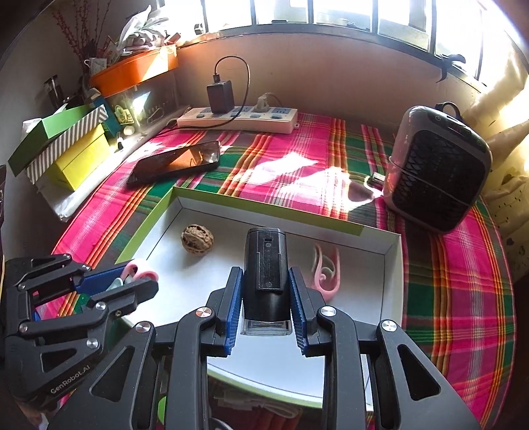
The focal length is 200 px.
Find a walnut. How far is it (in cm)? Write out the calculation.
Position in the image: (197, 239)
Endpoints: (188, 251), (205, 227)
Size in the image = √((205 - 188)² + (251 - 227)²) = 29 px
Physical size ≈ 2.8 cm
Depth = focal length · physical size / size in the image = 200 · 2.8 / 29 = 19.3 cm
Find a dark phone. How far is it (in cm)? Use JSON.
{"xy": [201, 157], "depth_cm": 28.9}
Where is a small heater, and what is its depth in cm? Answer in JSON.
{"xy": [419, 169], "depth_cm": 15.3}
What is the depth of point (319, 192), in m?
0.24
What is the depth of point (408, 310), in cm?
14.0
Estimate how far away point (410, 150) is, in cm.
15.0
